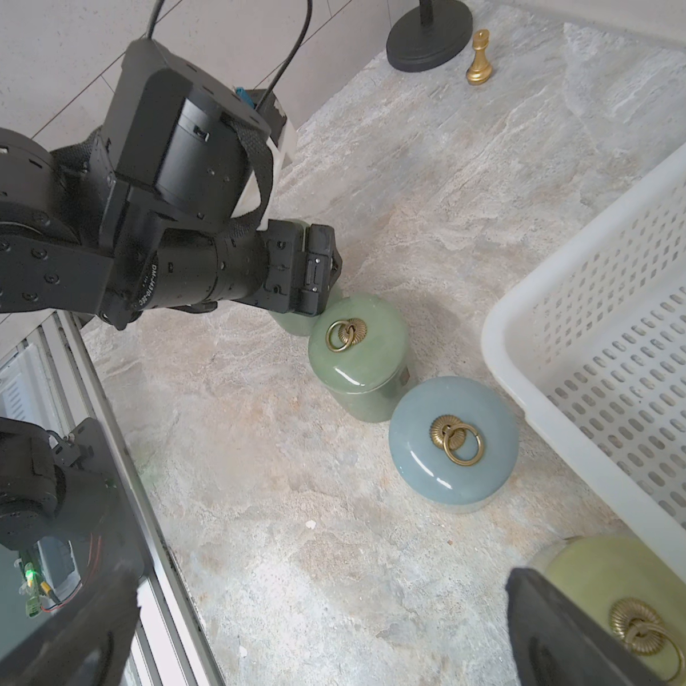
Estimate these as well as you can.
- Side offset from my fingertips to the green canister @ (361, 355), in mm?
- 29 mm to the right
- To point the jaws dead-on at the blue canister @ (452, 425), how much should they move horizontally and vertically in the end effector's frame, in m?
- 0.083 m to the right, 0.057 m down
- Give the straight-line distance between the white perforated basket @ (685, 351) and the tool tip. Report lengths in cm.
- 35.6 cm
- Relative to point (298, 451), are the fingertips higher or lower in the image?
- Lower
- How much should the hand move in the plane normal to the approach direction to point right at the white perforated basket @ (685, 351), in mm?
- 283 mm to the right, 40 mm down
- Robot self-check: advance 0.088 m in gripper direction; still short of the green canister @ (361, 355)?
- Yes
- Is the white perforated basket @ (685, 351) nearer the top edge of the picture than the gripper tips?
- Yes
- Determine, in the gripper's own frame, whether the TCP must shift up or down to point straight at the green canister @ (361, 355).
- Down
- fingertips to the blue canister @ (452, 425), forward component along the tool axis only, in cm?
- 14.2 cm
